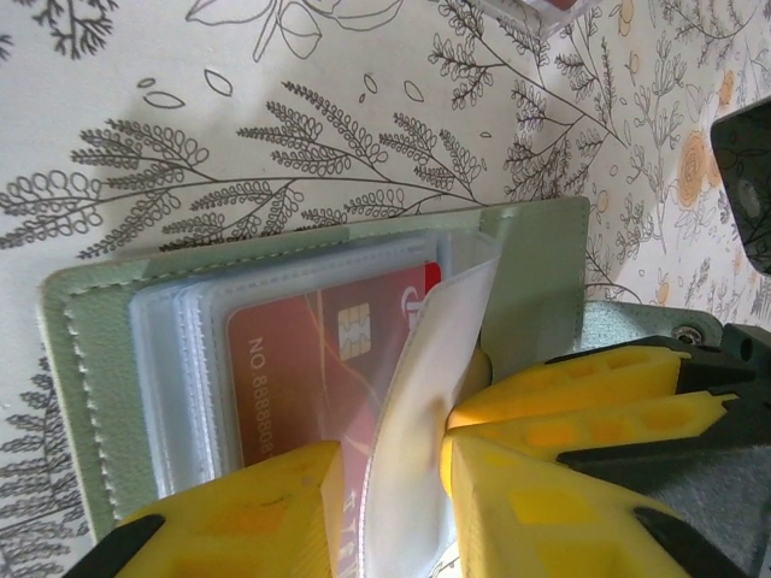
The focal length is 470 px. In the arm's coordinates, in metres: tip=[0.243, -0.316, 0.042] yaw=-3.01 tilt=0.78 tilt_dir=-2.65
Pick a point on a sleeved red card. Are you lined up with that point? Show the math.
Sleeved red card: at (313, 361)
Where the gripper would land, going straight down: (359, 438)
Gap right in the picture ~ -0.011 m
Gap up in the picture ~ 0.021 m
Picture right, in the arm's axes = (cos(yaw), sin(yaw)) = (cos(-3.01), sin(-3.01)) = (-0.991, -0.131)
Picture up, in the arm's axes = (-sin(yaw), cos(yaw)) = (0.131, -0.991)
Move = gap right * picture right + gap up * picture up = -0.011 * (-0.991, -0.131) + 0.021 * (0.131, -0.991) = (0.014, -0.019) m
Goal = tip + move = (0.243, -0.316) + (0.014, -0.019) = (0.257, -0.335) m
Length of the move = sqrt(0.014**2 + (-0.019)**2) = 0.024 m
Lined up (within 0.02 m)? 0.024 >= 0.02, so no
